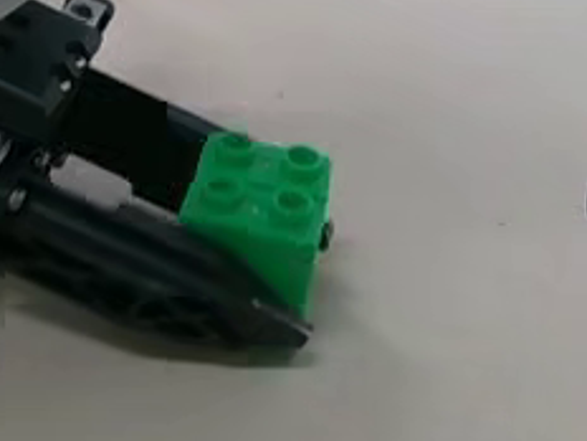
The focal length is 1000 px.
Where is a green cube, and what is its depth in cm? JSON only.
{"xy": [259, 196], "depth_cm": 22.0}
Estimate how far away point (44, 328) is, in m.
0.232
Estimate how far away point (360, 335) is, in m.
0.233
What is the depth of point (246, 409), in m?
0.215
